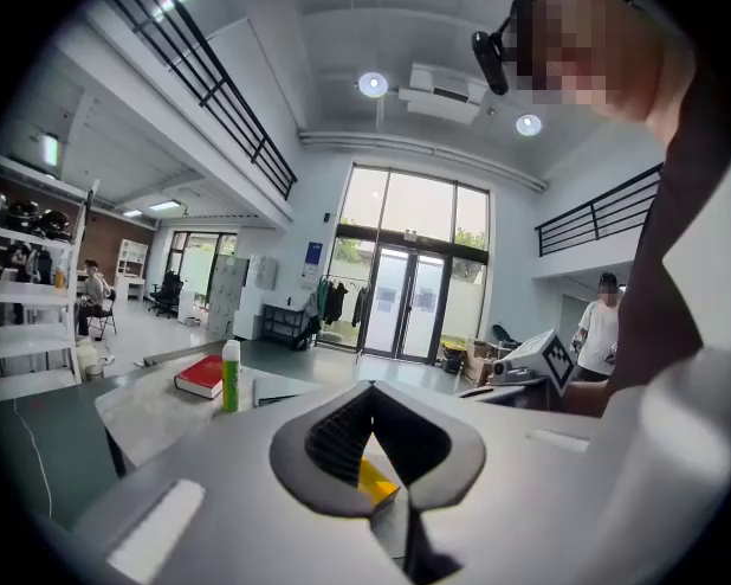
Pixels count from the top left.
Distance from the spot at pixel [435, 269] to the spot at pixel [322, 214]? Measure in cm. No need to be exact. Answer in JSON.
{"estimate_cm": 272}
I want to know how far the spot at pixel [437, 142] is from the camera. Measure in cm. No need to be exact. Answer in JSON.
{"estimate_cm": 325}
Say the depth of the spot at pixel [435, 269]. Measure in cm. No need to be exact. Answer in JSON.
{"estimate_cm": 368}
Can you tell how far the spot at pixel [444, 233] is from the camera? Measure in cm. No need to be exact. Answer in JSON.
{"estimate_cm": 370}
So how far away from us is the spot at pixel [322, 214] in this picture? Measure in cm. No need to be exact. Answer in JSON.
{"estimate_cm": 358}
